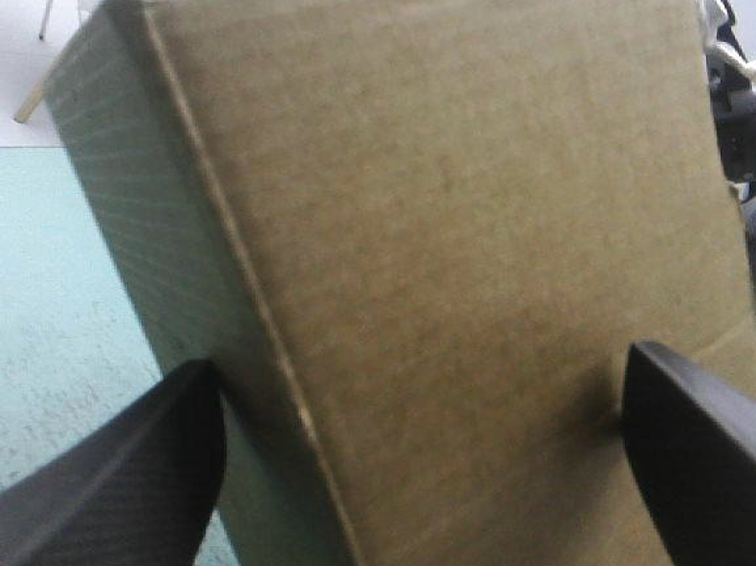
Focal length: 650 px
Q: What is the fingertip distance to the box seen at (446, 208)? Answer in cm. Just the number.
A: 4
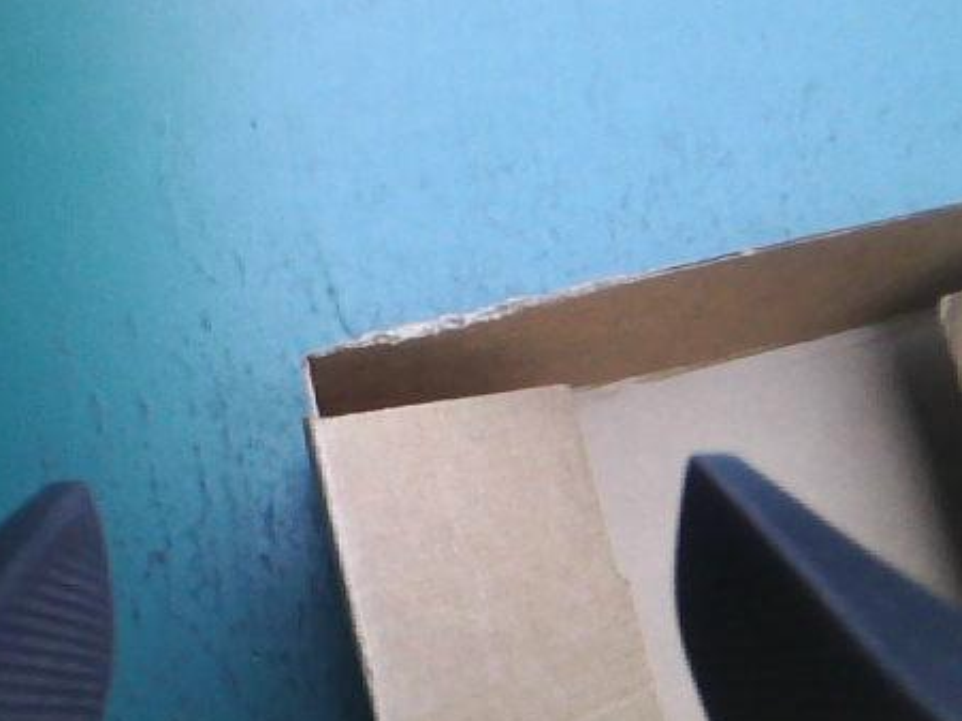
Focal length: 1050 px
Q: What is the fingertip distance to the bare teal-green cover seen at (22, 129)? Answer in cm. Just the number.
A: 33
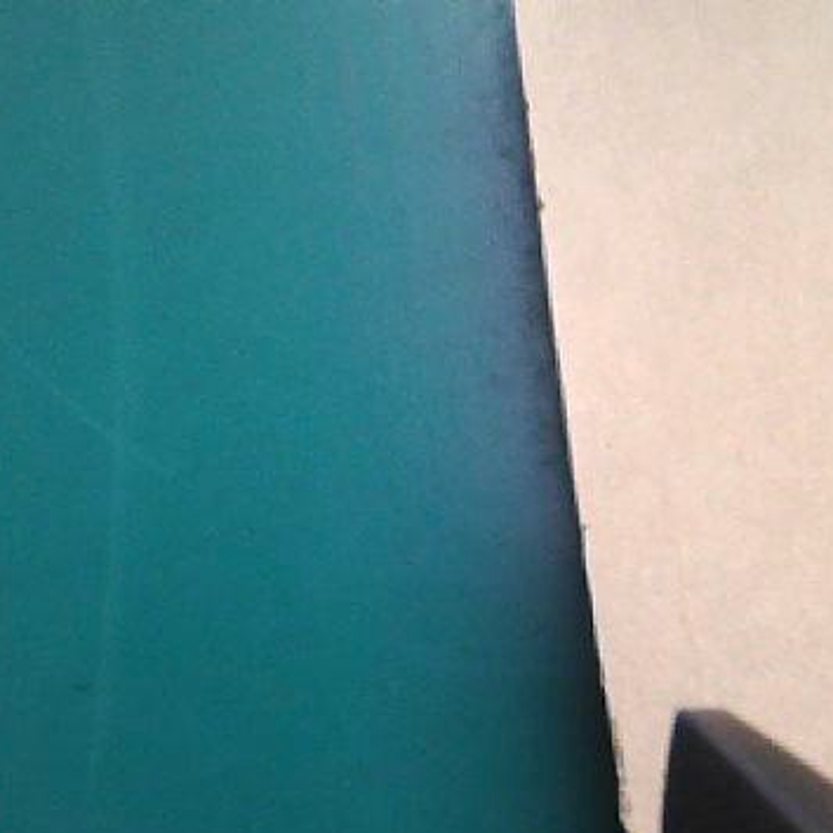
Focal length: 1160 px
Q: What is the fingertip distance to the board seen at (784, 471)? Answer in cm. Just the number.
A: 19
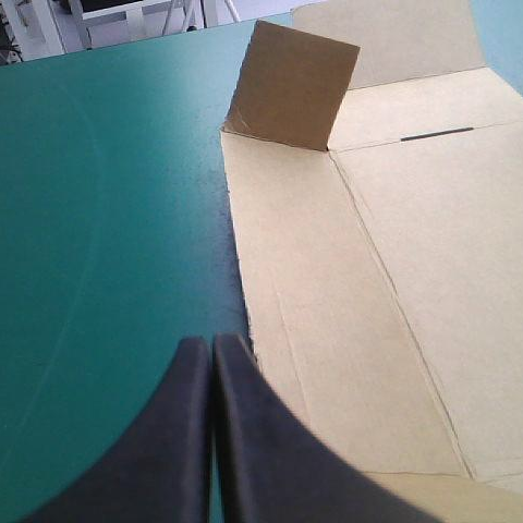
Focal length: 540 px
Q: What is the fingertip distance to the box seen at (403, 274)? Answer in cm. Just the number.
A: 26
